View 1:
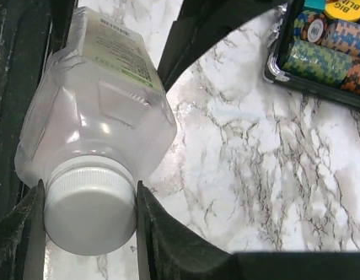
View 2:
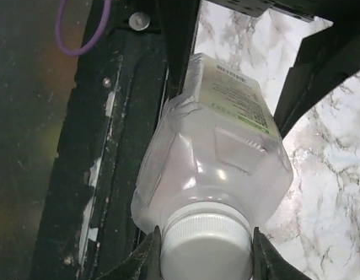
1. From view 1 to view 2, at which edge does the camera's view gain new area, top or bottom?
top
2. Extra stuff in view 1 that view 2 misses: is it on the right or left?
right
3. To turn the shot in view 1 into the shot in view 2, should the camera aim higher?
yes
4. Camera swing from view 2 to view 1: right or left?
right
